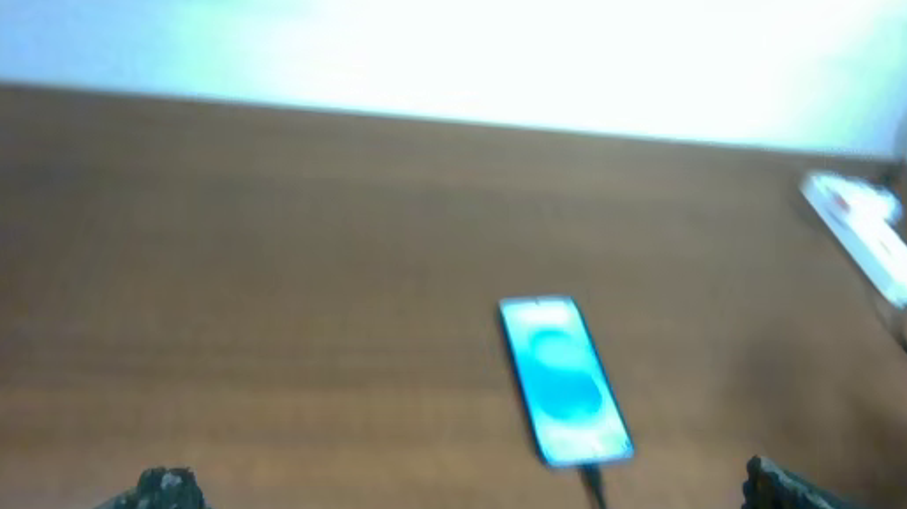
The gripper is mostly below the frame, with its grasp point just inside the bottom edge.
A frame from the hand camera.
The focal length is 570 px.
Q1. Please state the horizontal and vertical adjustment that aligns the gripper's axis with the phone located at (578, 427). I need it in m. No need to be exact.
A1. 0.08 m right; 0.22 m down

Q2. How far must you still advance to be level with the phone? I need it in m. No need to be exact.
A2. Roughly 0.29 m

